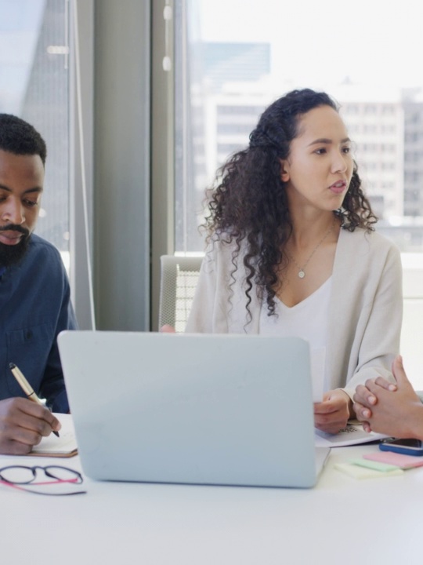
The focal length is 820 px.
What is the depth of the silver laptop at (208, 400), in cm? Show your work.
Opposite edges: (68, 405), (312, 412)
Actual size: about 35.3 cm
Size in pixels = sqrt((312 - 68)^2 + (412 - 405)^2) = 244 px
Distance = focal length * actual size / size in pixels = 820 * 35.3 / 244 = 118.6 cm
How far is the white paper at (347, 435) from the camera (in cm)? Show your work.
Opposite edges: (315, 444), (387, 435)
Actual size: about 13.7 cm
Size in pixels = sqrt((387 - 315)^2 + (444 - 435)^2) = 73 px
Distance = focal length * actual size / size in pixels = 820 * 13.7 / 73 = 153.9 cm
